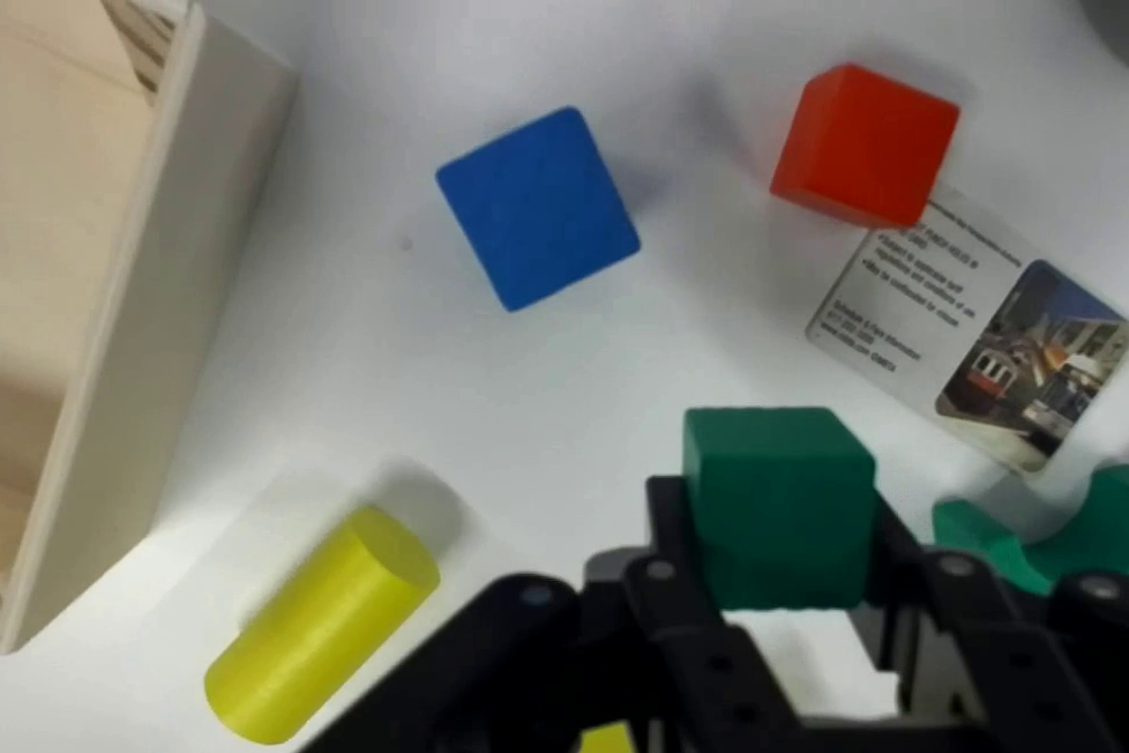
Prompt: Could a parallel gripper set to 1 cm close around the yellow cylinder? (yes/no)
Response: no

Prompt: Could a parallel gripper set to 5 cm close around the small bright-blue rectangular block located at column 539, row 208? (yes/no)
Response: yes

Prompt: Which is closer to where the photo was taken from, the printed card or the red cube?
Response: the red cube

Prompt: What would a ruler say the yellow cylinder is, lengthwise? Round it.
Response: approximately 7 cm

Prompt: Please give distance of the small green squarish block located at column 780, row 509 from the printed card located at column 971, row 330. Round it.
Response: approximately 12 cm

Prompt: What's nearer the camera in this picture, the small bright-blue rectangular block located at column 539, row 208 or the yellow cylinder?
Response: the small bright-blue rectangular block

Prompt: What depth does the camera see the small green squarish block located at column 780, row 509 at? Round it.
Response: approximately 14 cm

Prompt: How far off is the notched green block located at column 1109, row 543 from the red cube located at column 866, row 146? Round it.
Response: approximately 13 cm

